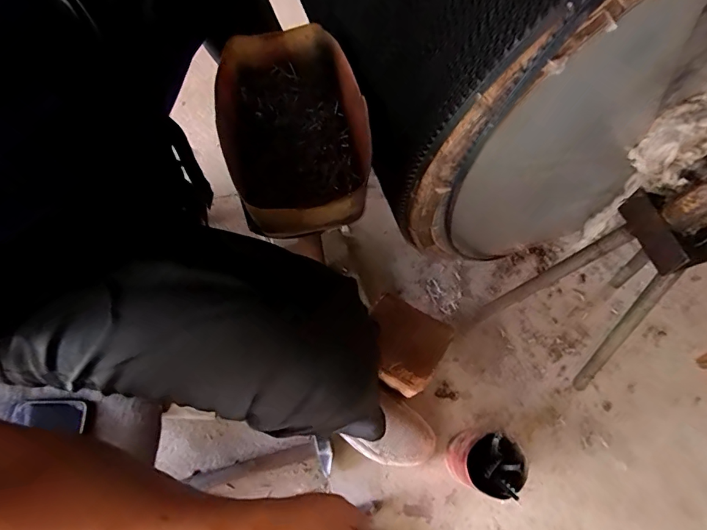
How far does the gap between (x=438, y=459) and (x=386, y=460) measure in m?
0.09

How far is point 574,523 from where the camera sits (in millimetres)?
688

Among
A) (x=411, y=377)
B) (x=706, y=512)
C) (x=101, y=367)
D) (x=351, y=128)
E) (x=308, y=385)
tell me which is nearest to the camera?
(x=308, y=385)

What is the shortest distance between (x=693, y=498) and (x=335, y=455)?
22.53 inches

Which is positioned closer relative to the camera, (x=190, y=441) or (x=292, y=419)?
(x=292, y=419)

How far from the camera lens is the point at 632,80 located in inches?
13.70

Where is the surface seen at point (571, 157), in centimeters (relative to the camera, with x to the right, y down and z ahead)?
(22.2, -10.9, 44.3)

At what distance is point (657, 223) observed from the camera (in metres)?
0.46

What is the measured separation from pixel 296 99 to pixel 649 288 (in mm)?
478

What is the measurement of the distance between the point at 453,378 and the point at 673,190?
450mm

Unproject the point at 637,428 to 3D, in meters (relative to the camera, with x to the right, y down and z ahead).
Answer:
(0.476, 0.275, 0.731)

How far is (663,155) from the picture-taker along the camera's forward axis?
428 millimetres

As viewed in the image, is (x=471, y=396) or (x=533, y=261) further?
(x=533, y=261)

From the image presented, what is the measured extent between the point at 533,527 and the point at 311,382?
0.59 m

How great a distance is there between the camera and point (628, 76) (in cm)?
33.9

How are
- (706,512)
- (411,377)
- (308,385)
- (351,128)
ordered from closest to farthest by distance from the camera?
(308,385) < (351,128) < (411,377) < (706,512)

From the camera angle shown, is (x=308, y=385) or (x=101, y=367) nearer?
(x=308, y=385)

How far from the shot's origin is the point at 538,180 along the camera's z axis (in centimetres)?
46.2

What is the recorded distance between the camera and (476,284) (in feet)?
2.66

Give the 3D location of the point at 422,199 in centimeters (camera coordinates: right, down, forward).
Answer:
(6.4, -6.1, 40.6)

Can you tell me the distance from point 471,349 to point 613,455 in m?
0.28

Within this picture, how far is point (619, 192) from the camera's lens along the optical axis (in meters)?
0.60

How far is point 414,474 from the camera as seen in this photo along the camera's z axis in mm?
709
